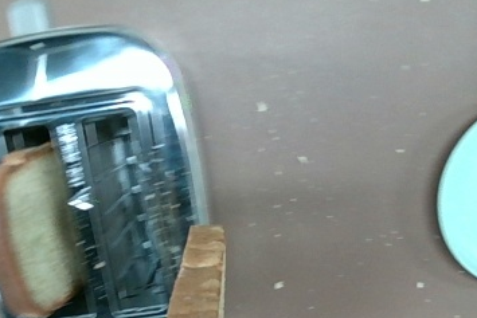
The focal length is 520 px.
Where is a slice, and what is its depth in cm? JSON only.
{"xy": [38, 263], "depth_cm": 32.7}
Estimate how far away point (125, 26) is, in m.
0.490
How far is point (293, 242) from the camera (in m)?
0.542
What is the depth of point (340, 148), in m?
0.519
